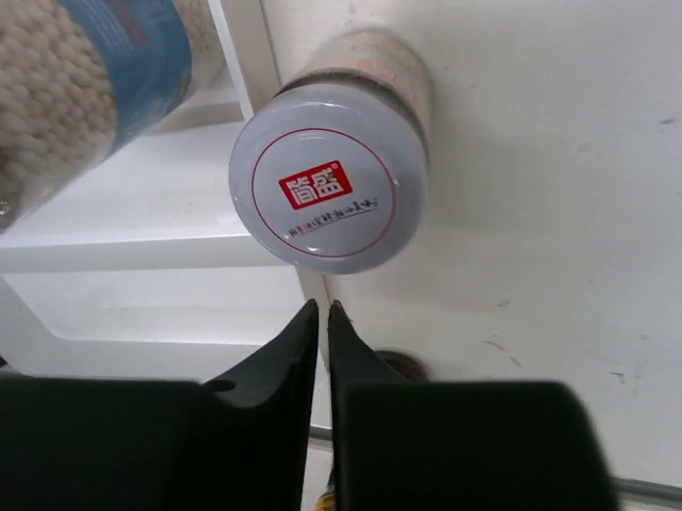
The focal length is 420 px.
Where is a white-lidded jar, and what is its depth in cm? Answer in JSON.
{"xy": [330, 162], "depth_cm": 11.8}
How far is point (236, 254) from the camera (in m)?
0.269
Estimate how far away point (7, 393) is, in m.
0.034
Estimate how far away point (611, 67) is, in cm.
17.2
